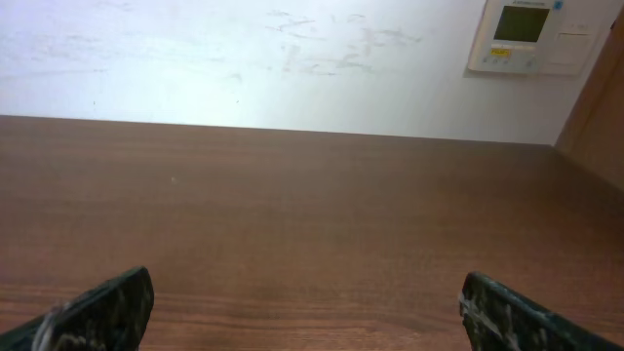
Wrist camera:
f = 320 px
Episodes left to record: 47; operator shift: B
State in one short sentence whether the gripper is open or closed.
The gripper is open.
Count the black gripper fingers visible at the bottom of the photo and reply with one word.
Two
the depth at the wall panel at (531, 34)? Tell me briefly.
Its depth is about 54.7 cm.
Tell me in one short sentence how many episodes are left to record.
There are 47 episodes left to record.
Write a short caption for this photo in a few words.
Empty brown wooden surface by a white wall
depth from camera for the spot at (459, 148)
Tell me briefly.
It's about 60.7 cm away.
